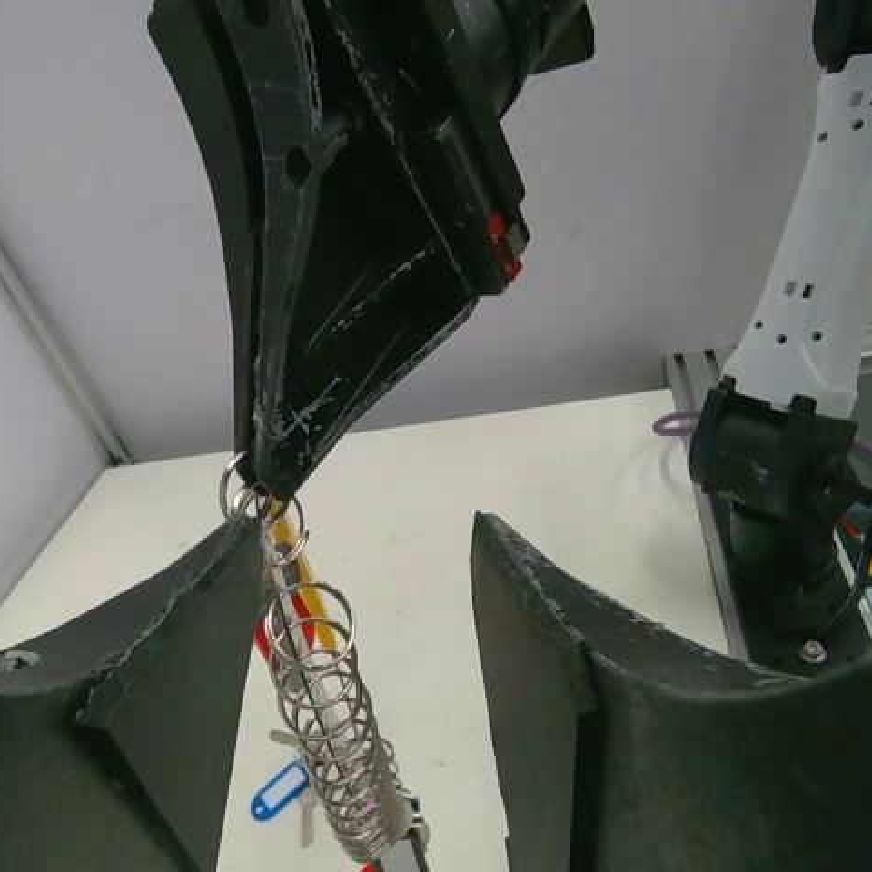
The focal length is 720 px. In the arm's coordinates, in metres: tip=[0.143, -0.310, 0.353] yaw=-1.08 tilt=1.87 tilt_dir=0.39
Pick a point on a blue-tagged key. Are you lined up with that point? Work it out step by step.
Blue-tagged key: pixel (275, 794)
Going straight down, the gripper lands: below the picture
Offset right in the picture ≈ -0.174 m
Offset up in the picture ≈ 0.162 m
Picture right, in the arm's axes = (cos(yaw), sin(yaw)) = (cos(-1.08), sin(-1.08)) = (0.471, -0.882)
Picture up, in the arm's axes = (-sin(yaw), cos(yaw)) = (0.882, 0.471)
Move = offset right · picture right + offset up · picture up = -0.174 · (0.471, -0.882) + 0.162 · (0.882, 0.471) = (0.061, 0.230) m
New position = tip + move = (0.143, -0.310) + (0.061, 0.230) = (0.204, -0.080) m
Length of the move = √(0.061² + 0.230²) = 0.238 m
Lined up (within 0.02 m)? 0.238 ≥ 0.02, so no
